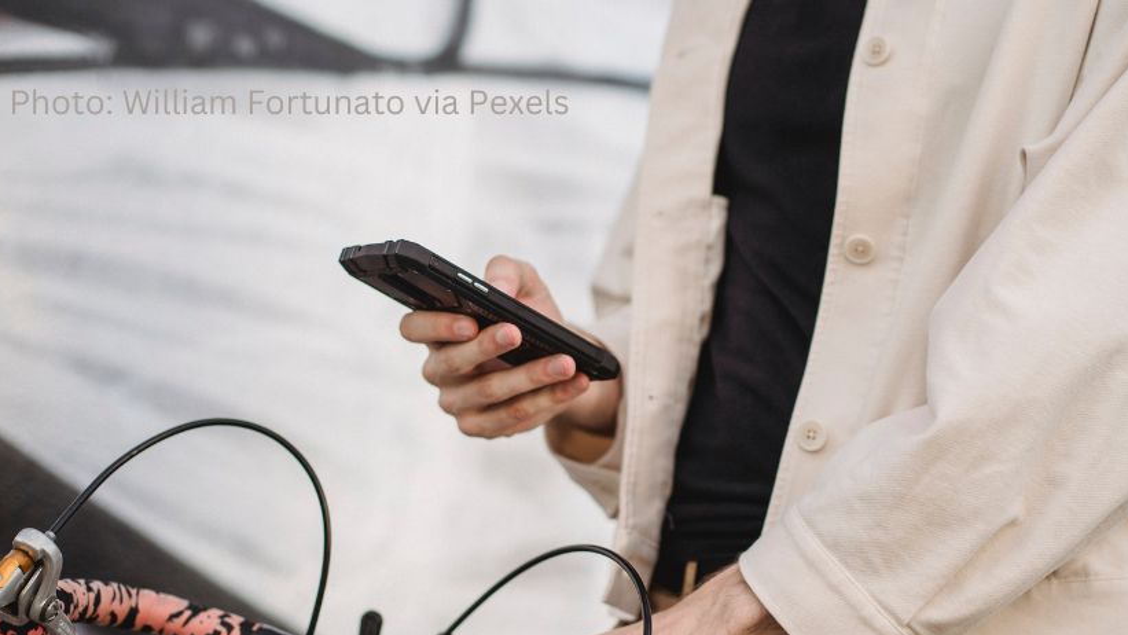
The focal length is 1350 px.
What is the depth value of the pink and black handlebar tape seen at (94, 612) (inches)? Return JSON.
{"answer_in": 28.0}
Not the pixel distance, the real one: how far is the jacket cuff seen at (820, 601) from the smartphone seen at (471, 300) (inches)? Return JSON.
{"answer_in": 9.9}
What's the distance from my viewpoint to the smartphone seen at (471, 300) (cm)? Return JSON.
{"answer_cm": 74.1}
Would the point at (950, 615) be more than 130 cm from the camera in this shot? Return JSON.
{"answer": false}
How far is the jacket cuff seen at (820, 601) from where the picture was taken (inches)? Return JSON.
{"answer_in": 26.2}
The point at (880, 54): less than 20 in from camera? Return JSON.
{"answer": false}
